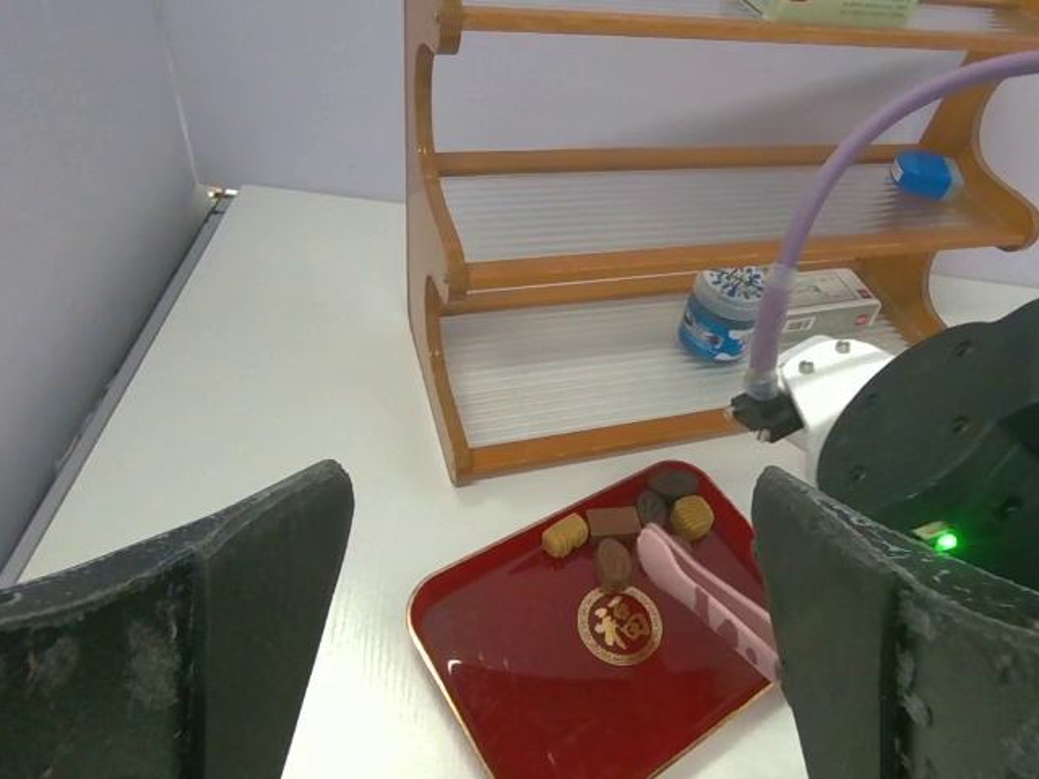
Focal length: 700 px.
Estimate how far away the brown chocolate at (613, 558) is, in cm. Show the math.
Actual size ≈ 3.4 cm
Edge pixels: (613, 539), (613, 591)
Apparent size = 591 - 539 = 52 px
Depth = focal length · actual size / apparent size = 700 · 3.4 / 52 = 45.8 cm
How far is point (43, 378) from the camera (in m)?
0.482
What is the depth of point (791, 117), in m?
0.660
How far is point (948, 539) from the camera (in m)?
0.147
